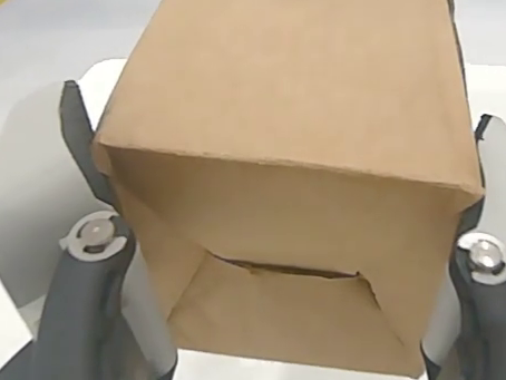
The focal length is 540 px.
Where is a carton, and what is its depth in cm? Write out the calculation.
Location: (294, 107)
Opposite edges: (92, 146), (482, 188)
Size in the image = sqrt((482 - 92)^2 + (188 - 146)^2) = 392 px
True size ≈ 7.4 cm
Depth = focal length * true size / size in the image = 540 * 7.4 / 392 = 10.2 cm
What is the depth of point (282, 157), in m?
0.10
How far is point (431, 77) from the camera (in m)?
0.12
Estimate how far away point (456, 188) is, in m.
0.10
